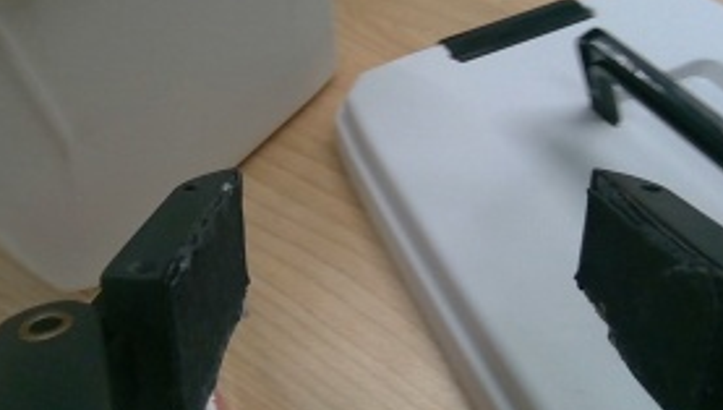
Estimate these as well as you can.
what is distance of the lid at (544, 160) to the camera
Answer: 19.3 cm
what is distance of the box at (100, 32) to the camera
Answer: 15.4 cm
what is distance of the spot at pixel (165, 296) to the camera
Answer: 6.9 cm
what is distance of the spot at pixel (515, 338) to the camera
Answer: 15.6 cm
what is distance of the spot at pixel (455, 69) to the camera
Answer: 22.9 cm
what is distance of the spot at pixel (575, 400) to the camera
Answer: 14.4 cm
distance from camera to the spot at pixel (476, 157)?
Answer: 19.8 cm
From this vantage point, how far off is the spot at pixel (324, 14)?
Answer: 23.5 cm
